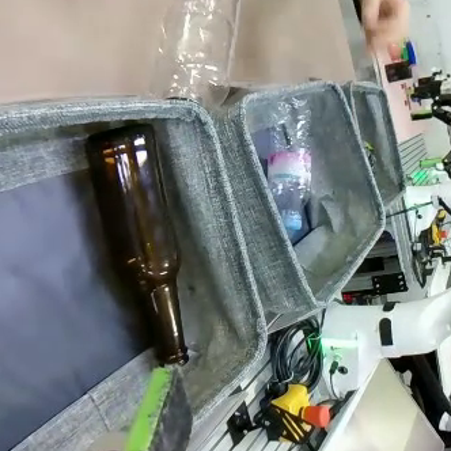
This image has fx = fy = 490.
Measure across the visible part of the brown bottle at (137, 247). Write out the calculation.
Physical size ≈ 5.0 cm
Edges: (112, 253), (175, 240)
Apparent size = √((175 - 112)² + (253 - 240)²) = 64 px
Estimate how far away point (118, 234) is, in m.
0.36
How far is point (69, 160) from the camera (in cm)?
33.8
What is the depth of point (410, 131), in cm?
225.9
